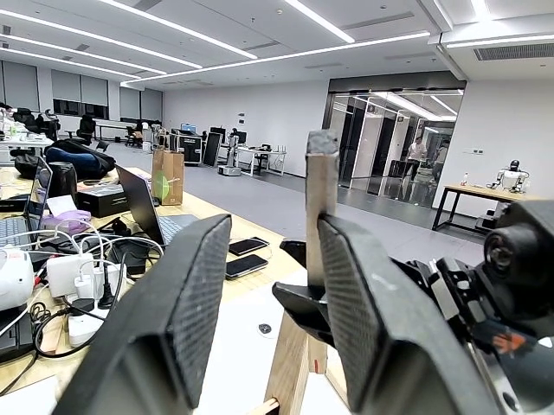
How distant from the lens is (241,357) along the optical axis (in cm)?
48.0

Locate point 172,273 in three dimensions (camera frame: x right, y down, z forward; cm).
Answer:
(-2.5, 1.5, 6.4)

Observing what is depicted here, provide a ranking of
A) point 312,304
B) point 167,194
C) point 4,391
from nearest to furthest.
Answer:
1. point 312,304
2. point 4,391
3. point 167,194

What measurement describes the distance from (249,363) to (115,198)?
994 millimetres

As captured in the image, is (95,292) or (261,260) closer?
(95,292)

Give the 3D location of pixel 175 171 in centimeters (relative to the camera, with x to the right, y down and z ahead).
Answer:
(-52.3, -22.5, 137.2)

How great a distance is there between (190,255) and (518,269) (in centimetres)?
16.3

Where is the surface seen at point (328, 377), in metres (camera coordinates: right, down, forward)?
(0.092, 0.282, 0.454)

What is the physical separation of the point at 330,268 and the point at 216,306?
38mm

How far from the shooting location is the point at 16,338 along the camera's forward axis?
1.416ft

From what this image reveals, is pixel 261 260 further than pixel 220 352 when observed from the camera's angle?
Yes

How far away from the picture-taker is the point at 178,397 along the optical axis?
0.062 meters

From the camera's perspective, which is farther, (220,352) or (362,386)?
(220,352)

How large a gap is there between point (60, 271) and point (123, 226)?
0.380 meters

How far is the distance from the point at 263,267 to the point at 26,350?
0.551 meters

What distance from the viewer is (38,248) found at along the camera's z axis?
0.762 metres

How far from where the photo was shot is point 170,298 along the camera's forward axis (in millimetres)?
59

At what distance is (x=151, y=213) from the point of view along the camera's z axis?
822 mm

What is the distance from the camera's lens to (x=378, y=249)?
0.232ft

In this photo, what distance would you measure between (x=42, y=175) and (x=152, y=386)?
109.1 cm

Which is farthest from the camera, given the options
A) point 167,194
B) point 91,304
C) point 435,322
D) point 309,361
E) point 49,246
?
point 167,194

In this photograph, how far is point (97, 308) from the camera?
52.2 cm

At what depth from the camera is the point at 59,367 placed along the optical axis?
16.38 inches
